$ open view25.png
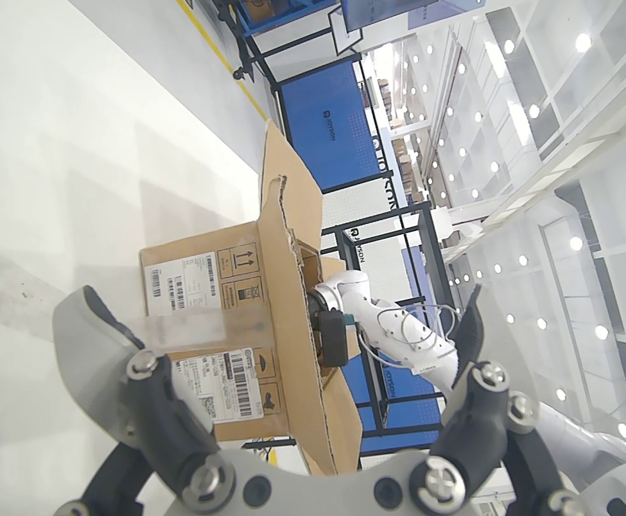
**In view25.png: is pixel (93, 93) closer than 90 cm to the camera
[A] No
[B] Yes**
B

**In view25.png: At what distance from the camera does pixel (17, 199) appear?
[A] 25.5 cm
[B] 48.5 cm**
A

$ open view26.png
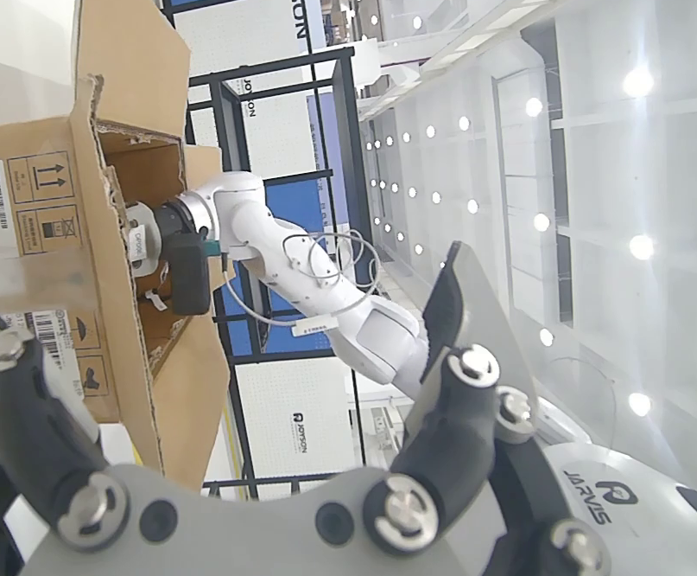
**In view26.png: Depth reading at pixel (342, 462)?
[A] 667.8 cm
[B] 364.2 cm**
B

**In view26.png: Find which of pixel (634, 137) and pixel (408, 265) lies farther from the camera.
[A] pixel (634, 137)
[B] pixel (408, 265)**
B

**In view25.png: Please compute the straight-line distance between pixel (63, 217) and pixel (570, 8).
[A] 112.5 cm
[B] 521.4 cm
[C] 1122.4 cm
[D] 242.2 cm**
B

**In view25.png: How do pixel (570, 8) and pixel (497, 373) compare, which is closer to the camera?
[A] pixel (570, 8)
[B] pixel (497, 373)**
B

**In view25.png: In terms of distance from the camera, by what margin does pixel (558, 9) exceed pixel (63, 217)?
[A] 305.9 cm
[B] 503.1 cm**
A

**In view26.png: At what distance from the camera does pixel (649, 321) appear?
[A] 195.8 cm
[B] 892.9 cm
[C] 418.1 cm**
C

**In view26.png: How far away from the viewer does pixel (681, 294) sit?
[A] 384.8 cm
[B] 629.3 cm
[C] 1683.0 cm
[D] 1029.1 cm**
A

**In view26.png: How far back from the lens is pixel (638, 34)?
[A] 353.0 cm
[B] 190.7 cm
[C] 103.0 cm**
A

